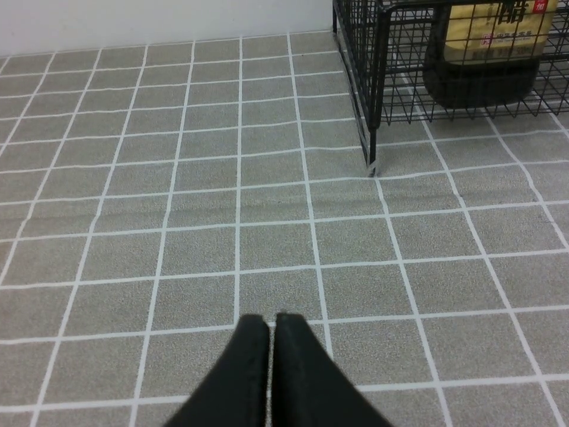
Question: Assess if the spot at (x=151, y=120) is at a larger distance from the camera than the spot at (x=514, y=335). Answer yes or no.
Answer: yes

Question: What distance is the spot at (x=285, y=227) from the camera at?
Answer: 37 cm

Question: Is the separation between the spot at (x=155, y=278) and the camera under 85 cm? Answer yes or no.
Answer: yes

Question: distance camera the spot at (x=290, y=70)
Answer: 53 cm

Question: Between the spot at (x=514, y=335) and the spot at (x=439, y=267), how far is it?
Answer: 6 cm

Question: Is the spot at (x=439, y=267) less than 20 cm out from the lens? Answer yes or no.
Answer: no

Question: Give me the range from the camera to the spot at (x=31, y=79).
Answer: 54 cm

